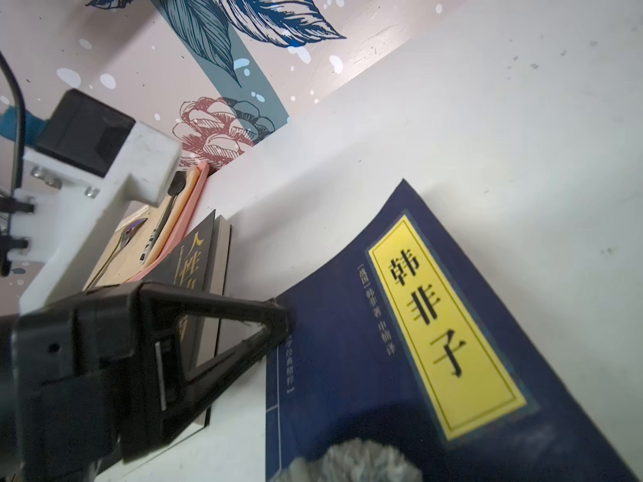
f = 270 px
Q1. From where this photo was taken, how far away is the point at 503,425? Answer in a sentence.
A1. Measured from the camera, the point at 503,425 is 7.7 centimeters away.

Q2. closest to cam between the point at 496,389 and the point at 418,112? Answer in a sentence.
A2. Of the point at 496,389 and the point at 418,112, nearest the camera position is the point at 496,389.

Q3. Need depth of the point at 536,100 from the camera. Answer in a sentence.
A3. The camera is separated from the point at 536,100 by 15.2 centimeters.

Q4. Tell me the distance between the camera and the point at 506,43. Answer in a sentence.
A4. Along the camera's viewing axis, the point at 506,43 is 20.4 centimeters out.

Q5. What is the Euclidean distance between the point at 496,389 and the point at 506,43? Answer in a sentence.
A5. The distance separating the point at 496,389 and the point at 506,43 is roughly 23.7 centimeters.

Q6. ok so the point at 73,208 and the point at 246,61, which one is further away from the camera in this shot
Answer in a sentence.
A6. Of the pair the point at 73,208 and the point at 246,61, the one farther out is the point at 246,61.

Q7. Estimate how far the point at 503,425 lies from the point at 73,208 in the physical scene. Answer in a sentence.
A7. A string stretched from the point at 73,208 to the point at 503,425 would measure 18.2 centimeters.

